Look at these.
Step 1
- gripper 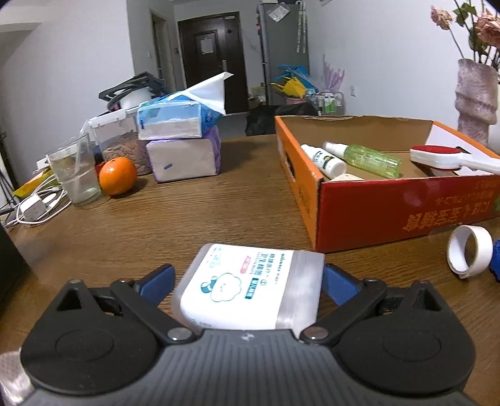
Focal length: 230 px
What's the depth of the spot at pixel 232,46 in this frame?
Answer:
Somewhere near 3627 mm.
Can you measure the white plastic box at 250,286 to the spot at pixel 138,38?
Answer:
About 3026 mm.
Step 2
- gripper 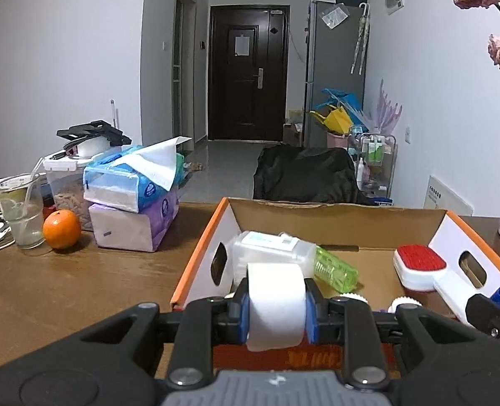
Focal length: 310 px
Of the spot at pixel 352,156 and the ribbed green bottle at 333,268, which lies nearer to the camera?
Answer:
The ribbed green bottle at 333,268 is the nearer one.
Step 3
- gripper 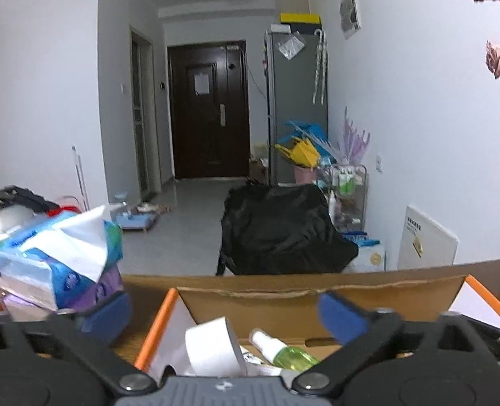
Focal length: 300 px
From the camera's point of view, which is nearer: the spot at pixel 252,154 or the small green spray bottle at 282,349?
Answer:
I'd say the small green spray bottle at 282,349.
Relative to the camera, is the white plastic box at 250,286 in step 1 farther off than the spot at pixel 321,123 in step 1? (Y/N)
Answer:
N
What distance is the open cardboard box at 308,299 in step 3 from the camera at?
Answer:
About 284 mm.
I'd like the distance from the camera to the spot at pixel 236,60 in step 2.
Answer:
Roughly 4296 mm.
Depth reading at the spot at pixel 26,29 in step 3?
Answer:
Maybe 1949 mm.
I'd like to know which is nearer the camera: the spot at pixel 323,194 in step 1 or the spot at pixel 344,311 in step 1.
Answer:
I'd say the spot at pixel 344,311 in step 1.
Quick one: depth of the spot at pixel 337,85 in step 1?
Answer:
Around 1779 mm.
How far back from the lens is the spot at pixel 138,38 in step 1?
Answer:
Roughly 1964 mm from the viewpoint.
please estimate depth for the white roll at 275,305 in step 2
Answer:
The depth is 124 mm.
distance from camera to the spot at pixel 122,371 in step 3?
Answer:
Close to 59 mm.
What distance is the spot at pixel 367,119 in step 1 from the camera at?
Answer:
I'd say 340 mm.
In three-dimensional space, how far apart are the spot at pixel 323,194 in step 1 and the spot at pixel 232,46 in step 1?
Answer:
Just about 4613 mm.
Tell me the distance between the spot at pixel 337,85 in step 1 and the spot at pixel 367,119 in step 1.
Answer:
1824 mm
